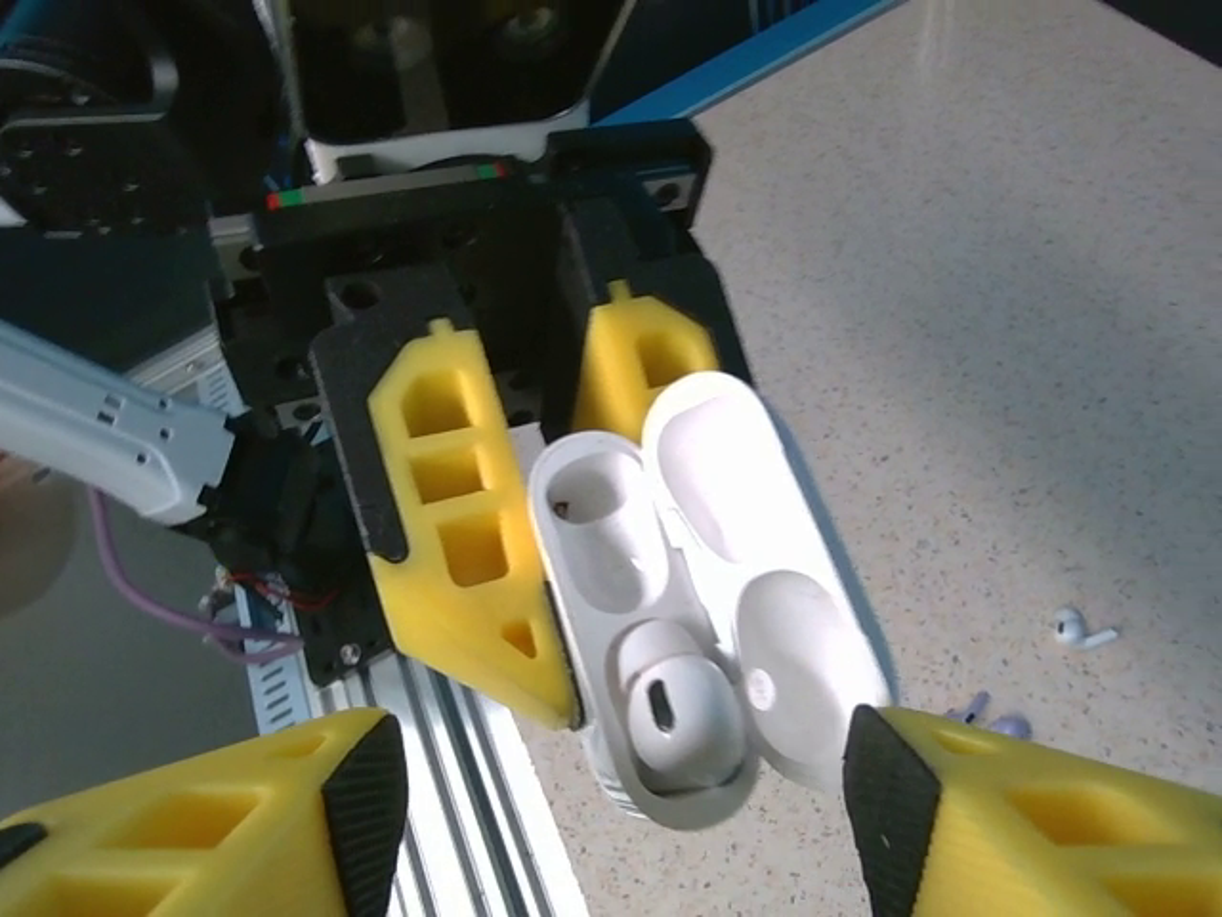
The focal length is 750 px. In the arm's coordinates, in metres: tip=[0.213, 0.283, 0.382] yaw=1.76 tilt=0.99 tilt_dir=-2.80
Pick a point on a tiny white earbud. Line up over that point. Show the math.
Tiny white earbud: at (684, 715)
Where the gripper would land: (639, 754)
Gap right in the picture ≈ 0.007 m
Gap up in the picture ≈ 0.005 m
Picture right, in the arm's axes = (cos(yaw), sin(yaw)) = (cos(1.76), sin(1.76)) = (-0.188, 0.982)
Picture up, in the arm's axes = (-sin(yaw), cos(yaw)) = (-0.982, -0.188)
Move = gap right * picture right + gap up * picture up = 0.007 * (-0.188, 0.982) + 0.005 * (-0.982, -0.188) = (-0.006, 0.006) m
New position = tip + move = (0.213, 0.283) + (-0.006, 0.006) = (0.207, 0.289) m
Distance to move = sqrt((-0.006)^2 + 0.006^2) = 0.008 m
Lined up already (within 0.02 m)? 0.008 < 0.02, so yes
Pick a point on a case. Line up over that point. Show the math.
Case: at (680, 543)
Where the gripper would land: (639, 754)
Gap right in the picture ≈ 0.007 m
Gap up in the picture ≈ 0.030 m
Picture right, in the arm's axes = (cos(yaw), sin(yaw)) = (cos(1.76), sin(1.76)) = (-0.188, 0.982)
Picture up, in the arm's axes = (-sin(yaw), cos(yaw)) = (-0.982, -0.188)
Move = gap right * picture right + gap up * picture up = 0.007 * (-0.188, 0.982) + 0.030 * (-0.982, -0.188) = (-0.031, 0.001) m
New position = tip + move = (0.213, 0.283) + (-0.031, 0.001) = (0.182, 0.284) m
Distance to move = sqrt((-0.031)^2 + 0.001^2) = 0.031 m
Lined up already (within 0.02 m)? 0.031 >= 0.02, so no
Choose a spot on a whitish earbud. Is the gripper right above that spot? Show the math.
Whitish earbud: at (1072, 625)
Where the gripper would land: (639, 754)
Gap right in the picture ≈ 0.174 m
Gap up in the picture ≈ 0.111 m
Picture right, in the arm's axes = (cos(yaw), sin(yaw)) = (cos(1.76), sin(1.76)) = (-0.188, 0.982)
Picture up, in the arm's axes = (-sin(yaw), cos(yaw)) = (-0.982, -0.188)
Move = gap right * picture right + gap up * picture up = 0.174 * (-0.188, 0.982) + 0.111 * (-0.982, -0.188) = (-0.142, 0.150) m
New position = tip + move = (0.213, 0.283) + (-0.142, 0.150) = (0.071, 0.433) m
Distance to move = sqrt((-0.142)^2 + 0.150^2) = 0.207 m
Lined up (within 0.02 m)? 0.207 >= 0.02, so no
